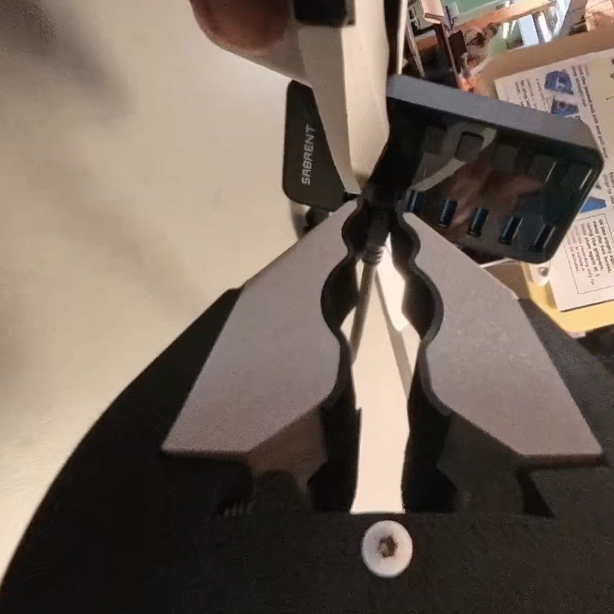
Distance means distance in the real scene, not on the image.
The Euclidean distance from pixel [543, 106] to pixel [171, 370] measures 52.3 cm.
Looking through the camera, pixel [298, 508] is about 6.3 cm away.
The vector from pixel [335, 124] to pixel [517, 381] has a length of 8.8 cm.
